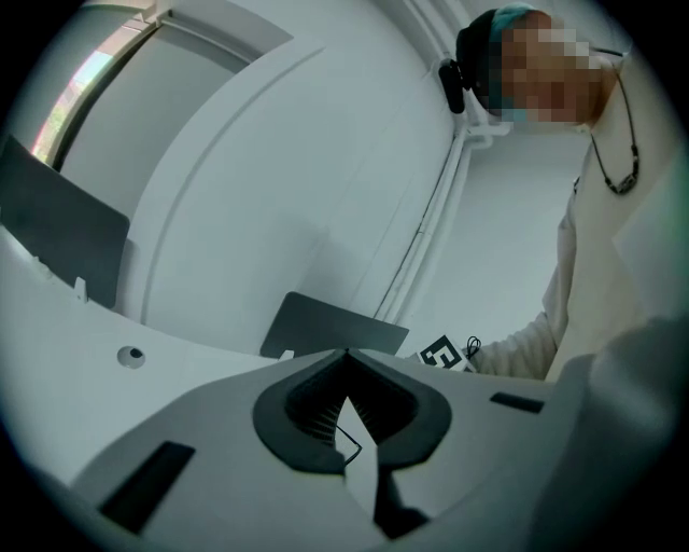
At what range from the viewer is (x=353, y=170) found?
0.58m

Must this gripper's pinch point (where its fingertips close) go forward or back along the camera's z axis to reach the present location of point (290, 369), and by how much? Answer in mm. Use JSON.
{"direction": "back", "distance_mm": 33}

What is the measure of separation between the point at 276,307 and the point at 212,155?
52.0 cm

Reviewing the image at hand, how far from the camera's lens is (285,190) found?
46.8 cm

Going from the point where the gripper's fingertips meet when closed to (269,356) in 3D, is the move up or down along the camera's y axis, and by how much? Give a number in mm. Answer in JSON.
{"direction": "down", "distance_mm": 220}

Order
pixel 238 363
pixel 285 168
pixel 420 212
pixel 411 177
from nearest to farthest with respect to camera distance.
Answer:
pixel 238 363
pixel 285 168
pixel 411 177
pixel 420 212

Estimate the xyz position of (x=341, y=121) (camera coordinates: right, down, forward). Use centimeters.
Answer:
(-1.0, -57.7, 49.1)

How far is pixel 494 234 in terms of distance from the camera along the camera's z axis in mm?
834

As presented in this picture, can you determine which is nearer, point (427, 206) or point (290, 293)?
point (290, 293)

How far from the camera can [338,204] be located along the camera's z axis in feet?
1.94

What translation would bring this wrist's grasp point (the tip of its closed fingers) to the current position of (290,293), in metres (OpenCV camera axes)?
(-0.164, 0.009, 0.342)

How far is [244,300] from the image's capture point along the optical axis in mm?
482

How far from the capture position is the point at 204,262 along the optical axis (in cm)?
38.4

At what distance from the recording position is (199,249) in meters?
0.37

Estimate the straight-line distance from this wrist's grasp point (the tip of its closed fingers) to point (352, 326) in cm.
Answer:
55.3

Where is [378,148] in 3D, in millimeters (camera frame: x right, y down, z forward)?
(152, -555, 620)

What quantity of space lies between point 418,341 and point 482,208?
1050mm

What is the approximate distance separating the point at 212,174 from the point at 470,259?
132.3cm

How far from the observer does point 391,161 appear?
0.68m

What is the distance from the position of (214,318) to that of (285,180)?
49.8 centimetres

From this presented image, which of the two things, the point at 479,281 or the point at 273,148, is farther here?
the point at 479,281

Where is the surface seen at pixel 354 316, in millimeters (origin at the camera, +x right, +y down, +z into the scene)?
(40, 176, 627)

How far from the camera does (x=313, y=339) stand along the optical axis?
1.793 feet

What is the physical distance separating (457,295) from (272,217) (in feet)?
3.49

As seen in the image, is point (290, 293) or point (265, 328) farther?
point (265, 328)

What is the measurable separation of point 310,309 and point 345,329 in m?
0.19

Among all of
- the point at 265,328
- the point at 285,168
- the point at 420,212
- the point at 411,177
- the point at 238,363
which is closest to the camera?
the point at 238,363
